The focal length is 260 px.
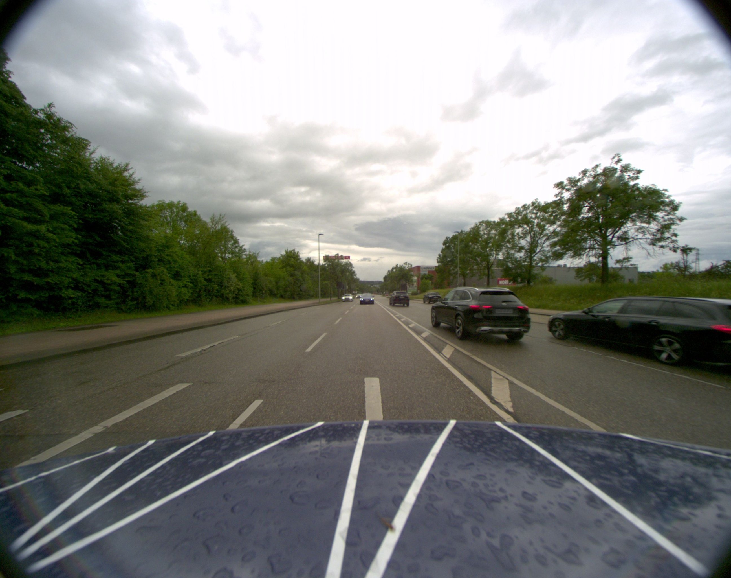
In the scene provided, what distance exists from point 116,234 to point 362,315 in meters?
15.7

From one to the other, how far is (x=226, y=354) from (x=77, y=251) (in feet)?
42.4

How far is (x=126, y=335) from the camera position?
32.3 ft

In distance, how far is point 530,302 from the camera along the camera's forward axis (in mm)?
5899

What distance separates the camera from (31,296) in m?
11.1

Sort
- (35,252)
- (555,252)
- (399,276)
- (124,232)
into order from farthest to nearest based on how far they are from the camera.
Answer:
(399,276) > (555,252) > (124,232) > (35,252)

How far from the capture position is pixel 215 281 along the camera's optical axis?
25208mm

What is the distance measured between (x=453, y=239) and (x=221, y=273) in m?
39.8

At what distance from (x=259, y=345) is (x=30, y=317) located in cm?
1278

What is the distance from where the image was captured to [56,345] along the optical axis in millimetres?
8088

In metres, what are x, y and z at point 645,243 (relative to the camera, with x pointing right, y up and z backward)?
(20.91, 3.60, -19.29)

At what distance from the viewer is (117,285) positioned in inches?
593

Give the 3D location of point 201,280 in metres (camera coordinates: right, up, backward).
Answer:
(-14.03, 1.01, -21.77)

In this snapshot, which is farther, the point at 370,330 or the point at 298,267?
the point at 298,267

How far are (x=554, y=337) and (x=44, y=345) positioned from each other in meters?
14.4

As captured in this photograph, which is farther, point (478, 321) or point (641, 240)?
point (641, 240)

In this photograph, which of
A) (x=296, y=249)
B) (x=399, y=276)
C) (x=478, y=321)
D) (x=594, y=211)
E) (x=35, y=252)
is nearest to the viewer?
(x=478, y=321)

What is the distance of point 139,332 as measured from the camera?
34.9ft

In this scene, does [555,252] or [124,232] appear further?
[555,252]

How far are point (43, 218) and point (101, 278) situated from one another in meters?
4.38

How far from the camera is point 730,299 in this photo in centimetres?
1174

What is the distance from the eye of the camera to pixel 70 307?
1336 cm

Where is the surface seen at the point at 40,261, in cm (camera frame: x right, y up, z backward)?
(-1366, 127, -1074)
